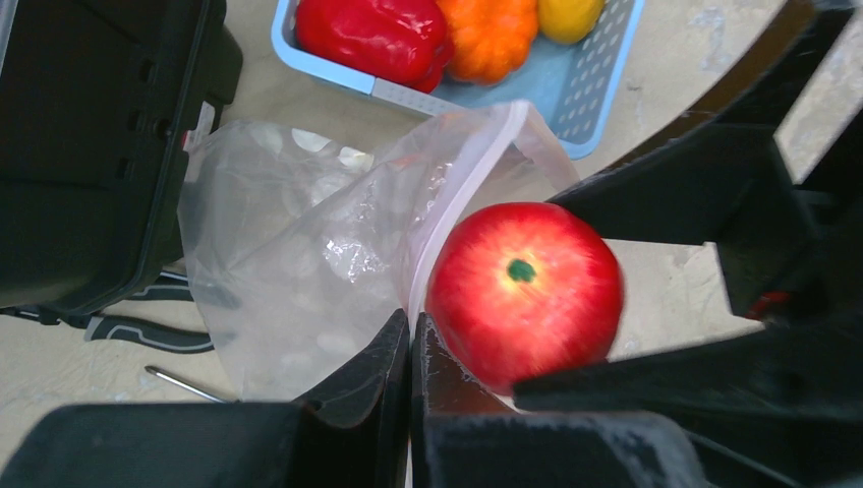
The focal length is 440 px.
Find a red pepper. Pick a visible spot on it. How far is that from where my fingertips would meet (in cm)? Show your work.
Where the fingertips would meet: at (415, 318), depth ≈ 14.8 cm
Red pepper: at (382, 36), depth ≈ 25.0 cm
Forward = object depth - fingertip depth = 25.0 - 14.8 = 10.2 cm
Right of the fingertips ≈ -2.4 cm
Down from the fingertips ≈ -14.5 cm
Straight-line distance = √(forward² + right² + down²) = √(10.2² + (-2.4)² + (-14.5)²) = 17.9 cm
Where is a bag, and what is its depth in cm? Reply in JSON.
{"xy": [315, 228], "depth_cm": 30.4}
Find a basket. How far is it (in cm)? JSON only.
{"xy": [567, 78], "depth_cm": 34.8}
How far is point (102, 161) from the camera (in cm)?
19.9
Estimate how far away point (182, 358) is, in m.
0.339
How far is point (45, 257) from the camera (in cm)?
17.9
